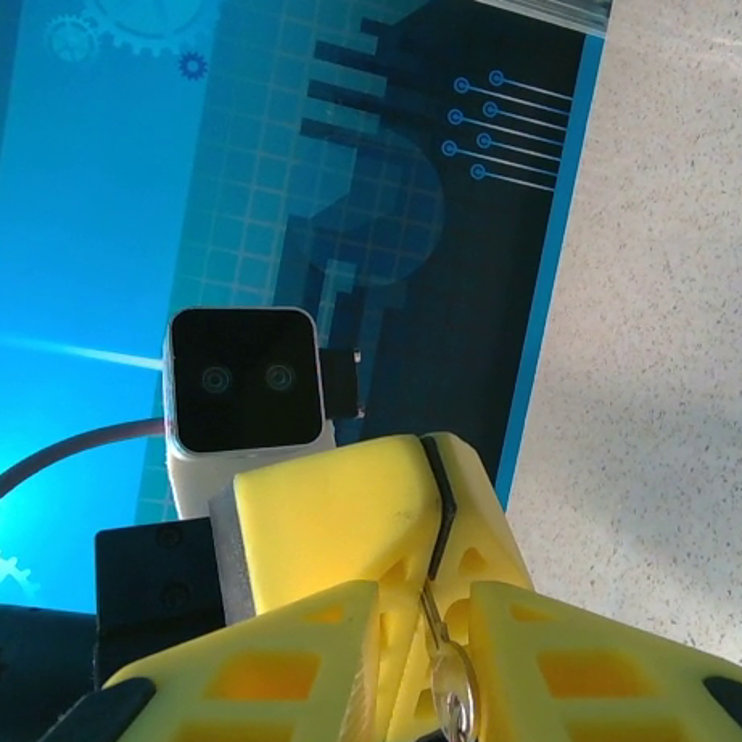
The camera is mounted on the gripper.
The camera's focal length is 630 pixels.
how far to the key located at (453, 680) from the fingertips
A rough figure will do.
Approximately 1 cm.

